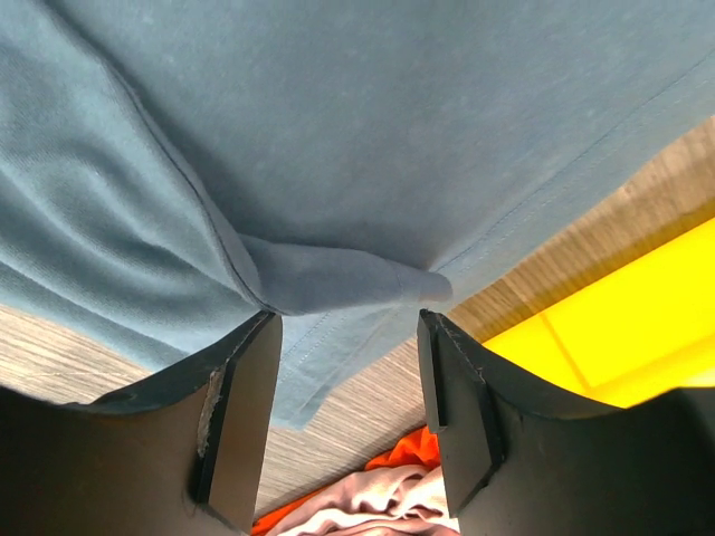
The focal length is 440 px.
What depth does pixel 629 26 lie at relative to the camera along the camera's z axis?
0.13 metres

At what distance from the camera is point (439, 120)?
0.14 m

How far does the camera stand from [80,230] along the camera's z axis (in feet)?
0.45

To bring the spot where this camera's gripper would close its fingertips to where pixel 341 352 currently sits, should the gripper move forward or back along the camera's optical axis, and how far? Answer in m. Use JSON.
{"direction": "forward", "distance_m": 0.049}

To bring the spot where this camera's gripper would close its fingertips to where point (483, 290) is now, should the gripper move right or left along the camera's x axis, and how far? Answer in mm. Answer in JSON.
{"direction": "right", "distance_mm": 56}

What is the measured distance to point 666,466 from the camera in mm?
37

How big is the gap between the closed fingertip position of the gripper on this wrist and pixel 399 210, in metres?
0.04

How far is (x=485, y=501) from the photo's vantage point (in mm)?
78

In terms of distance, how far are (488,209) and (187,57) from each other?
108 millimetres

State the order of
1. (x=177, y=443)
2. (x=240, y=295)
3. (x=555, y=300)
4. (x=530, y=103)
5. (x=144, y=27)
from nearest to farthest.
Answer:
1. (x=177, y=443)
2. (x=144, y=27)
3. (x=530, y=103)
4. (x=240, y=295)
5. (x=555, y=300)

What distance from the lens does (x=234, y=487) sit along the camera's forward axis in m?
0.09

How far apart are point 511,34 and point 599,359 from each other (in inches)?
4.49

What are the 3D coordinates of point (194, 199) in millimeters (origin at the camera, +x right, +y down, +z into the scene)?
(-50, -21, 134)

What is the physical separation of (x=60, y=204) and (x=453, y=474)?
0.14m

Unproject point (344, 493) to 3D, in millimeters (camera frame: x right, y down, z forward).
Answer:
(-9, 134, 259)

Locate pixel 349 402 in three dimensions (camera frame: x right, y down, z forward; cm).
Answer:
(-0.5, 6.9, 22.5)

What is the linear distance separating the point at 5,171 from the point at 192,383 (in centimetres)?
9.8

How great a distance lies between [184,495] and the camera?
0.07 metres

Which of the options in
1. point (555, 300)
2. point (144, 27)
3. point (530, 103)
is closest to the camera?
point (144, 27)

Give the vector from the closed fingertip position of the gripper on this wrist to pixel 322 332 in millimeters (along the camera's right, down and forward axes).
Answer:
(-13, 10, 40)

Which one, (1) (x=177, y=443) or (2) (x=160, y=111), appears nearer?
(1) (x=177, y=443)

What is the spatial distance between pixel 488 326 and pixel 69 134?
175mm

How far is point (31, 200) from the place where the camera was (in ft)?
0.43

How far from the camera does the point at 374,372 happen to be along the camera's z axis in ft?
0.69

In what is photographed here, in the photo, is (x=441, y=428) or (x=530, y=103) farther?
(x=530, y=103)

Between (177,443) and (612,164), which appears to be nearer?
(177,443)

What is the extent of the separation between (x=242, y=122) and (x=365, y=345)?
11.1 centimetres
